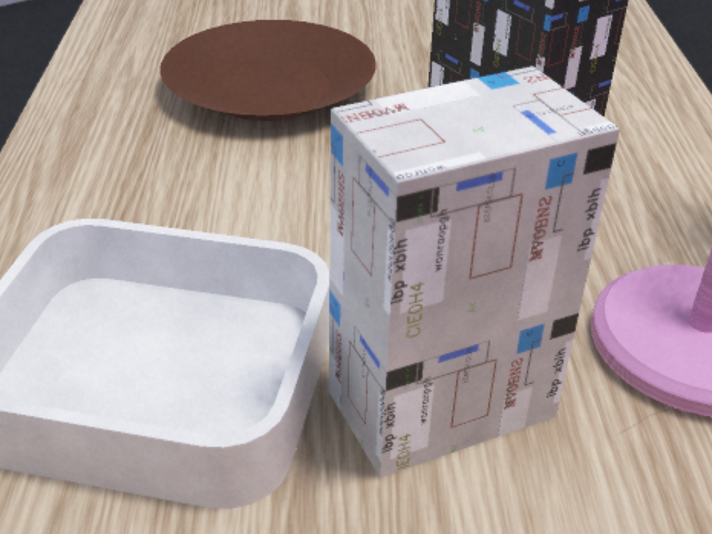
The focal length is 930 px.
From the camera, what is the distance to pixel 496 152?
0.354 metres

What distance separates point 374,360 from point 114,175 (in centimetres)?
31.4

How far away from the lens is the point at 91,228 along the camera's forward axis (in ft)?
1.719

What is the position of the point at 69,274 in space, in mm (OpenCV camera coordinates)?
(-169, 5, 537)

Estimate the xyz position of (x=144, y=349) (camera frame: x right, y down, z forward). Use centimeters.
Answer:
(-11.5, 4.5, 49.9)

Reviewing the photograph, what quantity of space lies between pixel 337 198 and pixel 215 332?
0.149m

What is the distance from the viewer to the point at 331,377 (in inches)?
18.53

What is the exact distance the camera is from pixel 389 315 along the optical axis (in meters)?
0.377

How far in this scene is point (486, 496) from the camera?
1.421 ft

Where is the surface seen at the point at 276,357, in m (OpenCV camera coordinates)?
(-0.043, 0.049, 0.497)

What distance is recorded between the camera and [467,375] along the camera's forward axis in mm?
422

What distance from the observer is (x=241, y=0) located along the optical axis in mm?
894

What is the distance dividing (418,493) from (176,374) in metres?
0.142

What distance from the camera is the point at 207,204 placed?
61.6cm

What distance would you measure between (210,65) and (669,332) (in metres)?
0.439

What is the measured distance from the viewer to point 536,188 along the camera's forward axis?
0.370m
